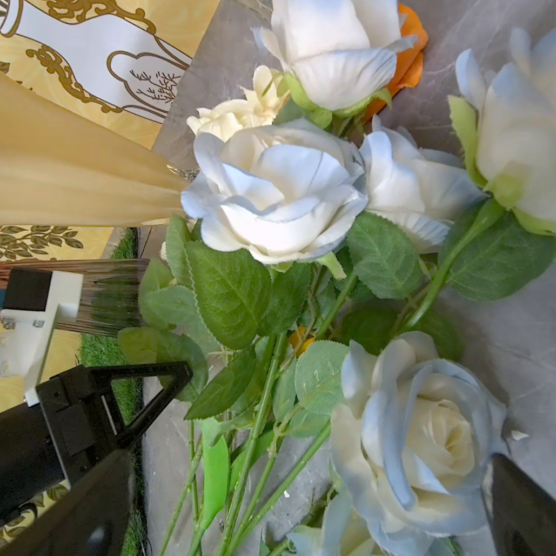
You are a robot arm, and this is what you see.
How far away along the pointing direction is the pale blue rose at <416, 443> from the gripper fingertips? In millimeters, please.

38 mm

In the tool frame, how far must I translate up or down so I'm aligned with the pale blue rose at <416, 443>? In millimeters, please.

36 mm down

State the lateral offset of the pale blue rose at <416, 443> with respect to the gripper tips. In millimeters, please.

45 mm to the right

